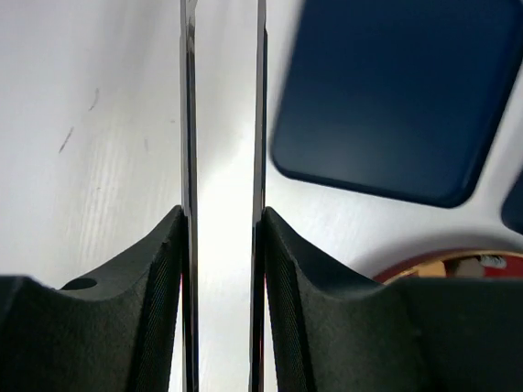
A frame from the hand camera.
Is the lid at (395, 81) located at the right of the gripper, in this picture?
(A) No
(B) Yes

(B) Yes

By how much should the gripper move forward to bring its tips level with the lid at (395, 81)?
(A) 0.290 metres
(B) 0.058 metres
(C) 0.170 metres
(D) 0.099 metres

(C) 0.170 metres

